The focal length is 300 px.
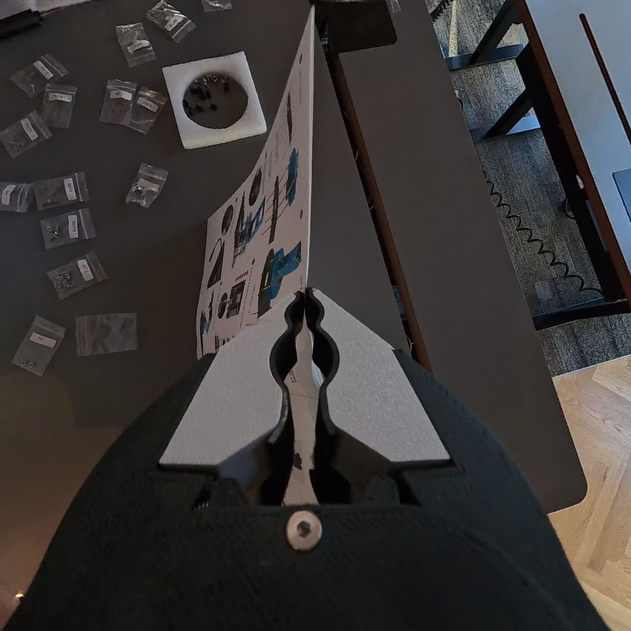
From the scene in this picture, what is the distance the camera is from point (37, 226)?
15.05 inches

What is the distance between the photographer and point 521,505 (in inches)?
2.26

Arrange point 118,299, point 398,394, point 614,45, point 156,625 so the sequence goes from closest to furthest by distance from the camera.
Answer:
point 156,625 < point 398,394 < point 118,299 < point 614,45

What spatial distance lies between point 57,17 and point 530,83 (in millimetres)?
1324

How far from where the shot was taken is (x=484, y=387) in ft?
1.320

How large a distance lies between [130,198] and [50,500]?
380 mm

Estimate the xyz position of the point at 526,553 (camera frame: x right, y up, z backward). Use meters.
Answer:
(0.035, -0.040, -0.051)

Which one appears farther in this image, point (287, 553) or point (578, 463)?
point (578, 463)

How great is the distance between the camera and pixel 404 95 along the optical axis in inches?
17.89

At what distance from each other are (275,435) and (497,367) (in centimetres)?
42.3

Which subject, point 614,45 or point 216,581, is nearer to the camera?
point 216,581

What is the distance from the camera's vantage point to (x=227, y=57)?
42.6cm

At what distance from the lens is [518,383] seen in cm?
40.7

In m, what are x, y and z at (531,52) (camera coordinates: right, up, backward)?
(0.714, 0.872, -1.036)

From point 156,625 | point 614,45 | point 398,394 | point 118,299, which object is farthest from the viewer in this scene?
point 614,45

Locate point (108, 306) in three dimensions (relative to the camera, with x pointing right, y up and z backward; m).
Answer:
(-0.262, 0.010, -0.375)

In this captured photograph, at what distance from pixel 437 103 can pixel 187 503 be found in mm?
568

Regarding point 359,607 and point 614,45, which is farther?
point 614,45

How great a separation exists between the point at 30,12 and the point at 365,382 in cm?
67.7

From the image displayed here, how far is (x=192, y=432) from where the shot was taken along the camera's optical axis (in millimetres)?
70

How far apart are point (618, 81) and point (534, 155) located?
2.397ft

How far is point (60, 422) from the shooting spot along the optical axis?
352 mm

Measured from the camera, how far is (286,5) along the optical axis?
1.506ft
